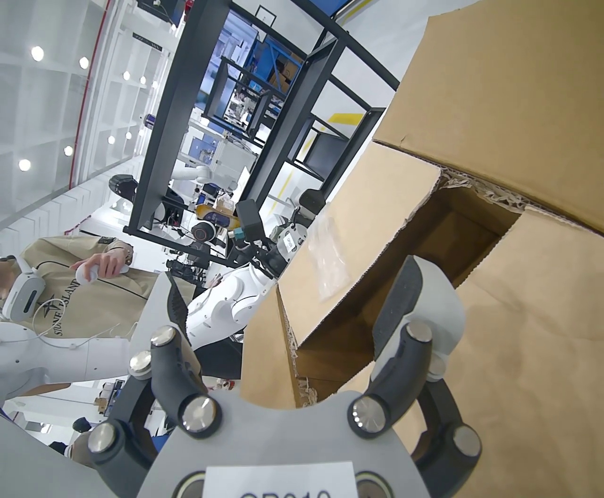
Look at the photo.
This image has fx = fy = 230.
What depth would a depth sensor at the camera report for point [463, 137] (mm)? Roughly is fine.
About 150 millimetres.
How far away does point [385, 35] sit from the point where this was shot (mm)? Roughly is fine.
About 1972 millimetres.
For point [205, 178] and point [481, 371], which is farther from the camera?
Point [205, 178].
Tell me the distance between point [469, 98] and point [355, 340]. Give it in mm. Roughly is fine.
About 297 millimetres.
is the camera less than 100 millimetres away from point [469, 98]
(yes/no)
No.
